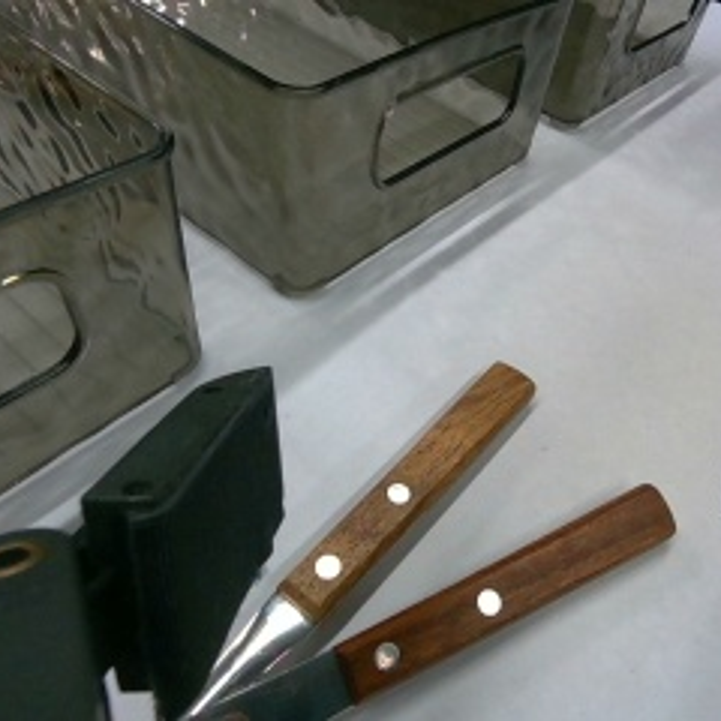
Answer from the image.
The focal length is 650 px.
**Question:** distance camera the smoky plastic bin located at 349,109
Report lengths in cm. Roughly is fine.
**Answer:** 18 cm.

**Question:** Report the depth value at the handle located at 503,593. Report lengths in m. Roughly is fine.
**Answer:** 0.16 m.

